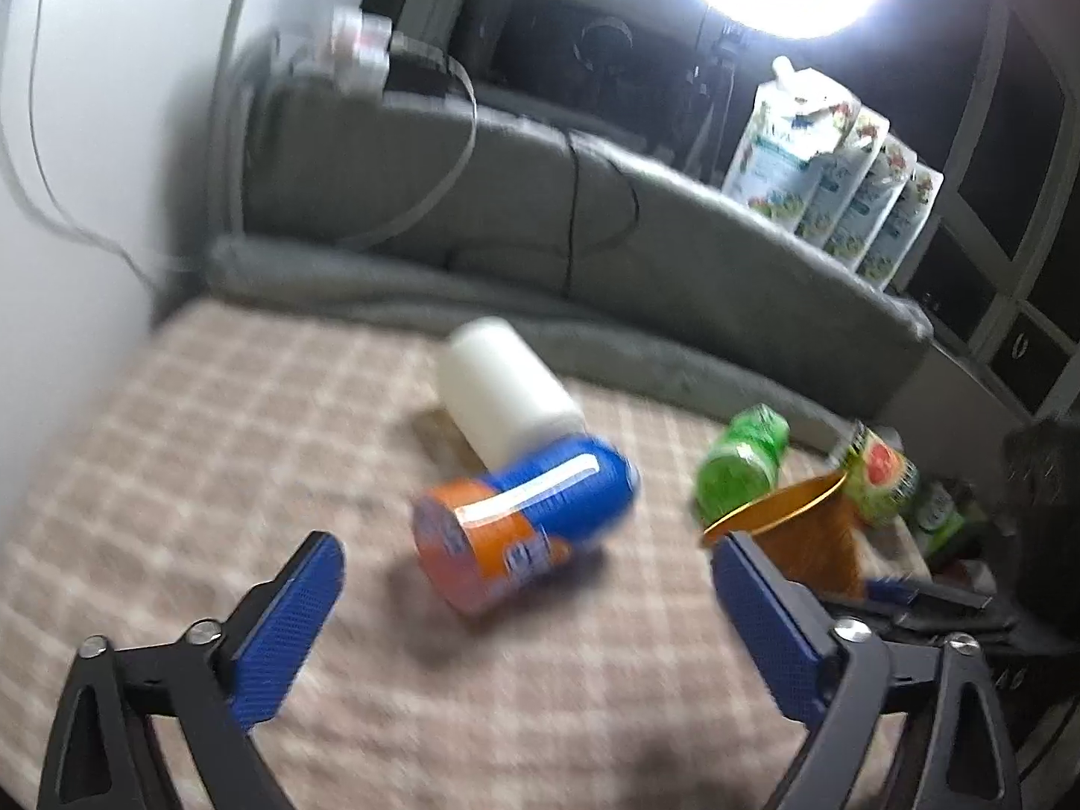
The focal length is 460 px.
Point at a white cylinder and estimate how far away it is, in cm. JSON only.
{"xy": [504, 386], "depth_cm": 27.3}
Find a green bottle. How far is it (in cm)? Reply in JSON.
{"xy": [743, 460], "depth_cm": 30.2}
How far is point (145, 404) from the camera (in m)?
0.235
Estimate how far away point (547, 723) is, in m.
0.182
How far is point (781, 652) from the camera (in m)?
0.070
